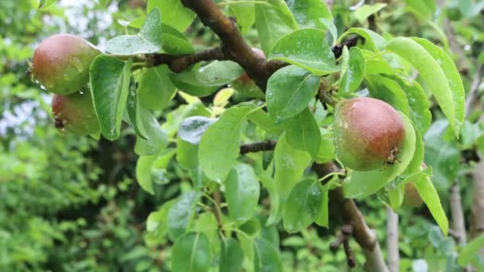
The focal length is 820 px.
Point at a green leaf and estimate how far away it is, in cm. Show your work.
Position in the image: (430, 76)
Edge pixels: (401, 37), (461, 124)
Apparent span = √((461 − 401)² + (124 − 37)²) = 106 px
Physical span ≈ 7.2 cm
Depth = focal length × physical span ÷ apparent span = 820 × 7.2 ÷ 106 = 55.7 cm
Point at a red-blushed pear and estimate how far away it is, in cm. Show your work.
Position in the image: (367, 134)
Edge pixels: (347, 99), (386, 165)
Apparent span = √((386 − 347)² + (165 − 99)²) = 77 px
Physical span ≈ 5.3 cm
Depth = focal length × physical span ÷ apparent span = 820 × 5.3 ÷ 77 = 56.4 cm
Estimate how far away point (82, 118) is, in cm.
65.1
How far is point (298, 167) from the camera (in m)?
0.690
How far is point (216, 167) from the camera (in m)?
0.661
